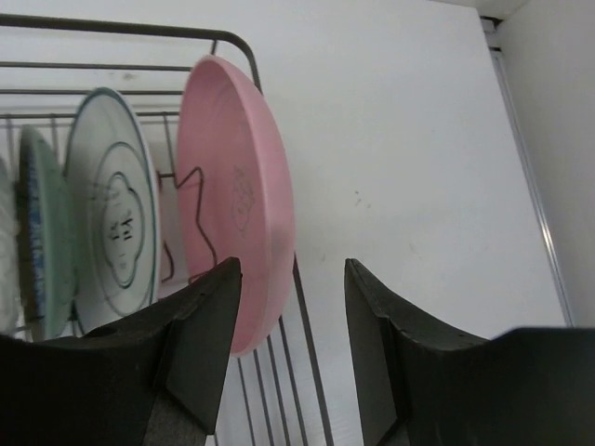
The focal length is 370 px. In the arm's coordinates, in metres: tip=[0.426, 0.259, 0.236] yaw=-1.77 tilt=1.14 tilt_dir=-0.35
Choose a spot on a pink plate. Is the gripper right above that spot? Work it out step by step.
Pink plate: at (236, 197)
Going straight down, the gripper lands at: (274, 274)
Error right in the image ≈ -0.011 m
Error up in the image ≈ 0.059 m
Image right, in the arm's axes = (cos(yaw), sin(yaw)) = (cos(-1.77), sin(-1.77)) = (-0.198, -0.980)
Image up, in the arm's axes = (-sin(yaw), cos(yaw)) = (0.980, -0.198)
Move = error right · image right + error up · image up = -0.011 · (-0.198, -0.980) + 0.059 · (0.980, -0.198) = (0.060, -0.001) m
New position = tip + move = (0.426, 0.259) + (0.060, -0.001) = (0.486, 0.258) m
Distance to move = √(0.060² + (-0.001)²) = 0.060 m
Lined up (within 0.02 m)? 0.060 ≥ 0.02, so no
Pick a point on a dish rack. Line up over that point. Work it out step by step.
Dish rack: at (261, 411)
Going straight down, the gripper lands at: (274, 274)
Error right in the image ≈ 0.035 m, ignoring height (the point only appears left of the landing spot because of the viewpoint)
Error up in the image ≈ -0.109 m
Image right, in the arm's axes = (cos(yaw), sin(yaw)) = (cos(-1.77), sin(-1.77)) = (-0.198, -0.980)
Image up, in the arm's axes = (-sin(yaw), cos(yaw)) = (0.980, -0.198)
Move = error right · image right + error up · image up = 0.035 · (-0.198, -0.980) + (-0.109) · (0.980, -0.198) = (-0.114, -0.013) m
New position = tip + move = (0.426, 0.259) + (-0.114, -0.013) = (0.312, 0.246) m
Distance to move = √((-0.114)² + (-0.013)²) = 0.115 m
Lined up already (within 0.02 m)? 0.115 ≥ 0.02, so no
